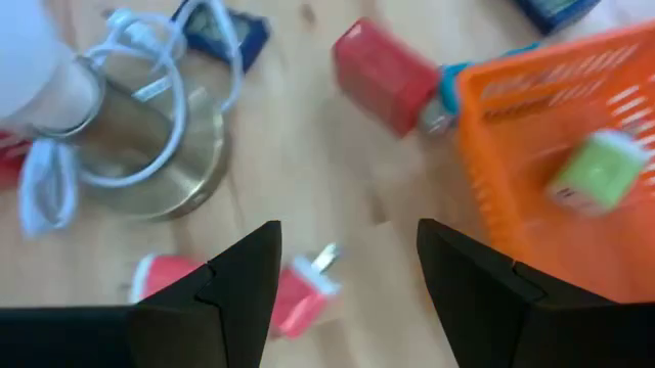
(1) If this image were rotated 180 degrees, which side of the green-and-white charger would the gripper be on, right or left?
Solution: right
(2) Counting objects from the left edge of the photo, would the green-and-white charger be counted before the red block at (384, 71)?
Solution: no
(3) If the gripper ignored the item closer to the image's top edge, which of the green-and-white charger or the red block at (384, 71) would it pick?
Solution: the green-and-white charger
